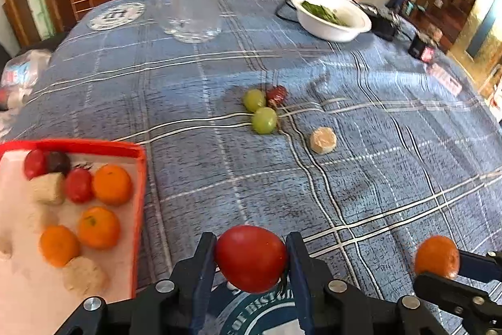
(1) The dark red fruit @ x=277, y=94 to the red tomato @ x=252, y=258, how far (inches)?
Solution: Roughly 8.3 in in a straight line.
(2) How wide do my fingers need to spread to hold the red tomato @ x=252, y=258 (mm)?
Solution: About 34 mm, judging by the image.
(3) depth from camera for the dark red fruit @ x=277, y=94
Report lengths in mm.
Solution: The camera is 269 mm from the dark red fruit @ x=277, y=94.
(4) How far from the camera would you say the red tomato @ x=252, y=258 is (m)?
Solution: Estimated at 0.103 m.
